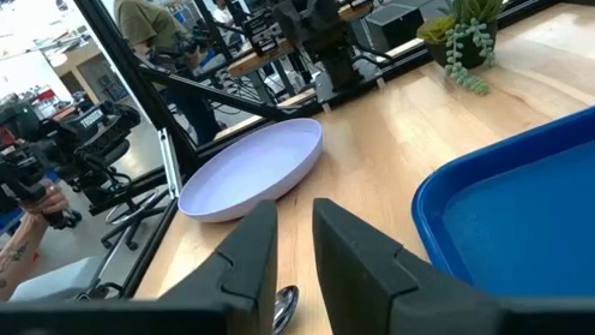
The estimated depth of the spot at pixel (250,132) from the camera is 85.3 cm.
The spot at pixel (344,304) has a depth from the camera of 8.1 cm.
The depth at the spot at pixel (200,227) is 60.1 cm.
The 3D distance between the spot at pixel (344,304) and the spot at pixel (558,225) comes to 29.4 cm.
From the lens, the spot at pixel (206,203) is about 65.0 cm away.
